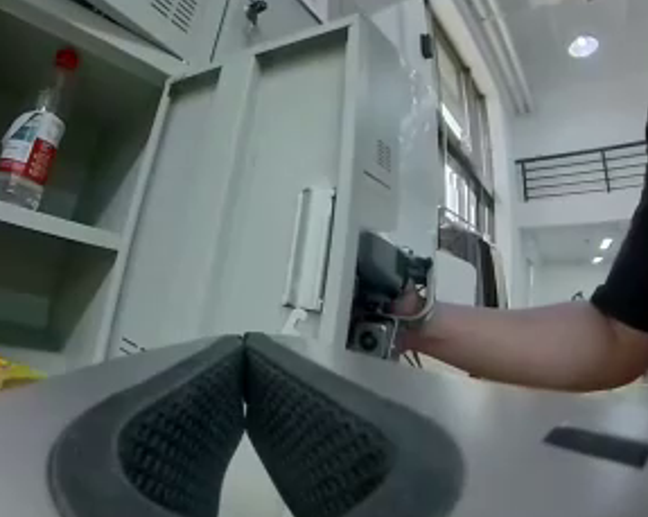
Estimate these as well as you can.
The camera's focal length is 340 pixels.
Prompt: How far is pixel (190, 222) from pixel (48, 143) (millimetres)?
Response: 221 millimetres.

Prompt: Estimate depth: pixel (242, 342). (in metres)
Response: 0.108 metres.

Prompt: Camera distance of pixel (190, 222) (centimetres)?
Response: 31.2 centimetres.

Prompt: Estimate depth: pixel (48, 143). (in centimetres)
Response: 30.6 centimetres.

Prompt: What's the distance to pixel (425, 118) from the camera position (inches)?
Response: 45.2 inches.

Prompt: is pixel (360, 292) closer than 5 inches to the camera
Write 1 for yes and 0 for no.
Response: 0

